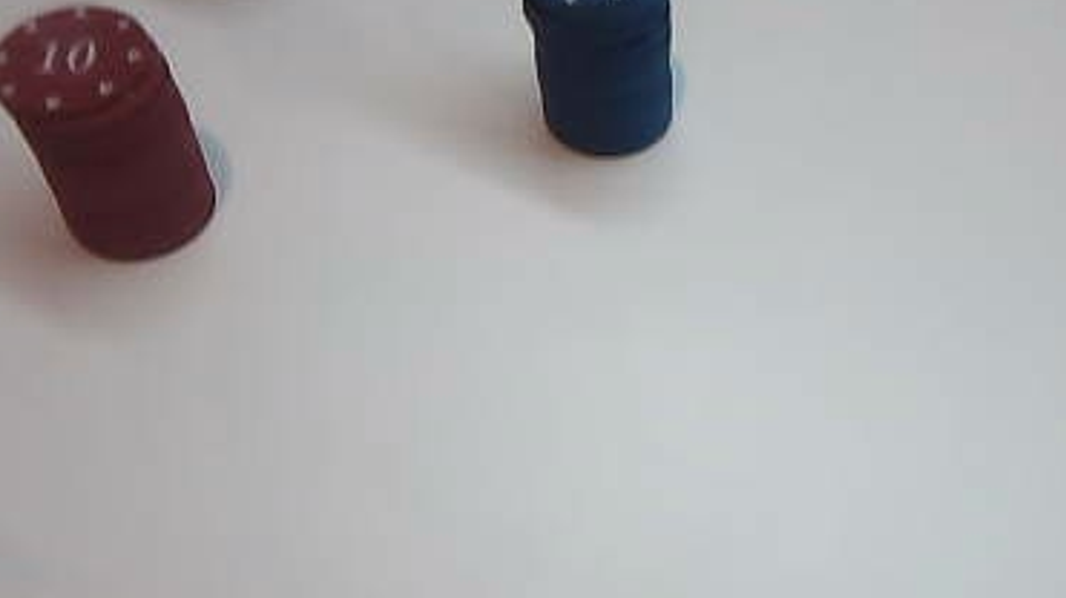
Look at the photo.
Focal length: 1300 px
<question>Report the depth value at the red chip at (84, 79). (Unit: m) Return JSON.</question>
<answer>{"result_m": 0.322}</answer>
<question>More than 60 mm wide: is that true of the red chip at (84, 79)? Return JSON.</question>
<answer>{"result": false}</answer>
